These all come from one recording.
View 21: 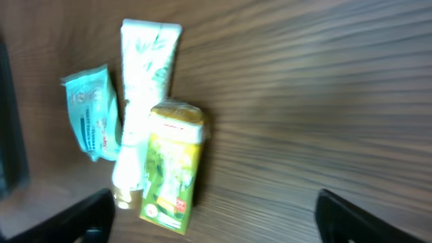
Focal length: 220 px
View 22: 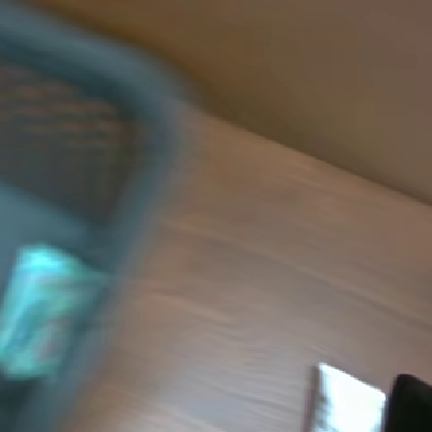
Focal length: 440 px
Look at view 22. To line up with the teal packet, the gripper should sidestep left.
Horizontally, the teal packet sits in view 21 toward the left.
